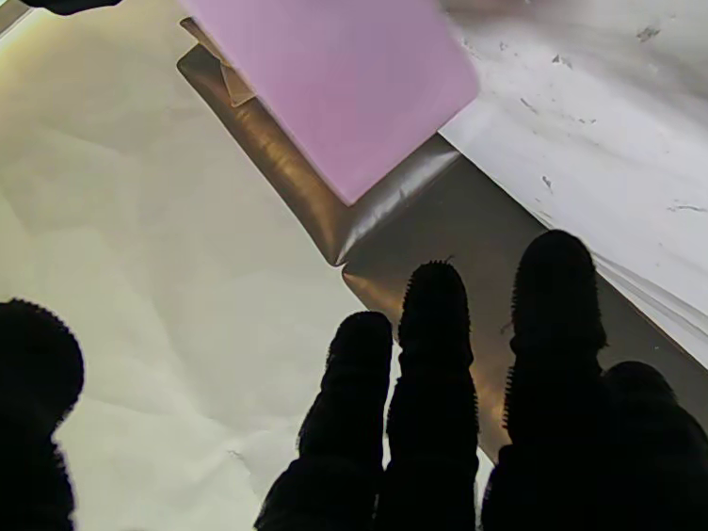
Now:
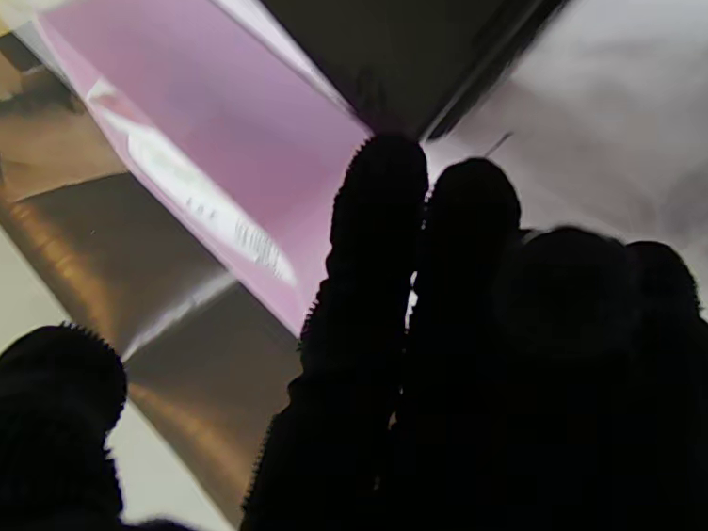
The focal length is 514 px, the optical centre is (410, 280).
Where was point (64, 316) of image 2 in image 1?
[289, 213]
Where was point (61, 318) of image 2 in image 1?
[287, 215]
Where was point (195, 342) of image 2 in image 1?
[407, 234]
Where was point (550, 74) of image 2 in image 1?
out of view
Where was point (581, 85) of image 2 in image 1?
out of view
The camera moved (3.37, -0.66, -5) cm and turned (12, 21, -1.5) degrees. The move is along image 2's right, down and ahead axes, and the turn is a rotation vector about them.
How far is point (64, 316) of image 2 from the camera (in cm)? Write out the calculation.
Match in image 1: (289, 213)
Lens distortion: small
Without the rotation = (289, 213) rotated by (-12, -21, 1.5) degrees = (62, 314)
Parallax in x = 62 - 64 = -2 px, too small to triangulate
Estimated depth ≈ 54.4 cm
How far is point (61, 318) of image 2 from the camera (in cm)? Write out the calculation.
Match in image 1: (287, 215)
Lens distortion: small
Without the rotation = (287, 215) rotated by (-12, -21, 1.5) degrees = (59, 316)
Parallax in x = 59 - 61 = -2 px, too small to triangulate
Estimated depth ≈ 54.3 cm
